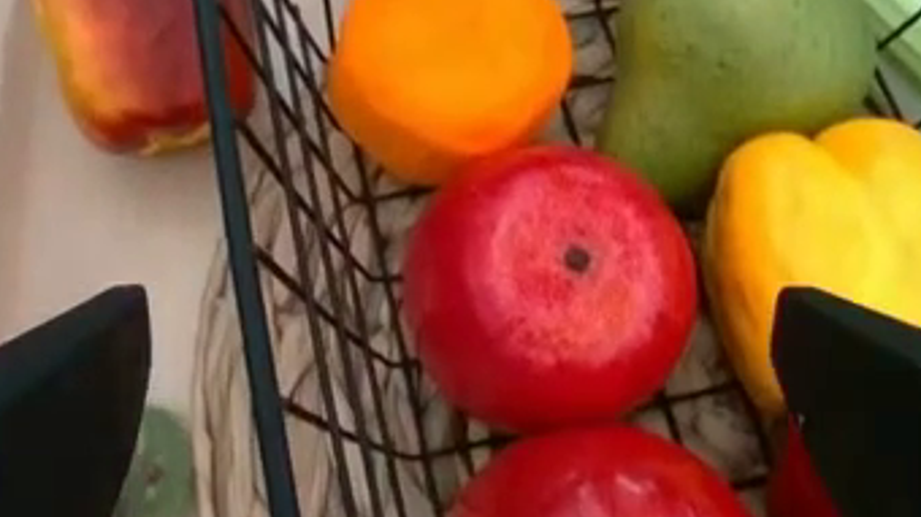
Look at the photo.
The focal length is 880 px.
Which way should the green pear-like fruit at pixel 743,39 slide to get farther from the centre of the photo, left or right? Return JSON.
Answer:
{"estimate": "right"}
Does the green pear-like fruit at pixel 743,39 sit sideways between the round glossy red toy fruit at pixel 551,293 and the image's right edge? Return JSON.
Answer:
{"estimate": "yes"}
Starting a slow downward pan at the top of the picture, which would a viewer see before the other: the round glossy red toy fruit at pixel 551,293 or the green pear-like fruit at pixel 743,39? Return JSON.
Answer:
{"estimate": "the green pear-like fruit"}
